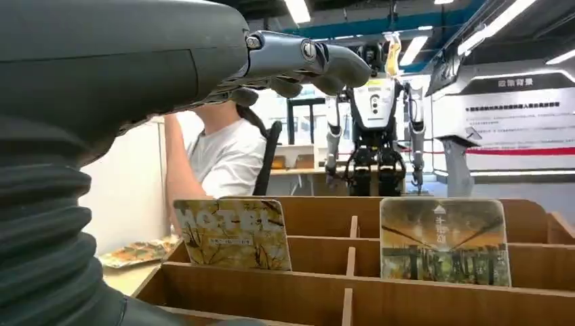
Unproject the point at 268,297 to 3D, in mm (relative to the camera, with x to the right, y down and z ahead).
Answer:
(-10, 57, 124)

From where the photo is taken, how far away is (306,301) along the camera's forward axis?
11.9cm

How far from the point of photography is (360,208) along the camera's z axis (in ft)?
0.514

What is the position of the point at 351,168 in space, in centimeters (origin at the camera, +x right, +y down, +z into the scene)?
(41.0, 2.7, 199.5)

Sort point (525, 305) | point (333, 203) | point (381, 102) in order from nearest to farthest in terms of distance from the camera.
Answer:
point (525, 305)
point (333, 203)
point (381, 102)

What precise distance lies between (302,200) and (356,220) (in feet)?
0.107

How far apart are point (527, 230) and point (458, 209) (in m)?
0.046

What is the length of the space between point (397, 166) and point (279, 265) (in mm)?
1968

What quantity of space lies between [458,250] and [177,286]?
12.8 cm

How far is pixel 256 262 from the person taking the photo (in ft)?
0.419

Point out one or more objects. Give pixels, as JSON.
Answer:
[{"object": "box dividers", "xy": [348, 265]}]

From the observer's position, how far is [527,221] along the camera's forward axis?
138mm

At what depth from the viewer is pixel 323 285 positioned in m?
0.117

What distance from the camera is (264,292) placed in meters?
0.124

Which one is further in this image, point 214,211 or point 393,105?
point 393,105

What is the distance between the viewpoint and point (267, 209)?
116 mm

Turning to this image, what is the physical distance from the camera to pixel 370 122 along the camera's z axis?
1.803m

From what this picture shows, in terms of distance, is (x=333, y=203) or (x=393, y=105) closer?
(x=333, y=203)
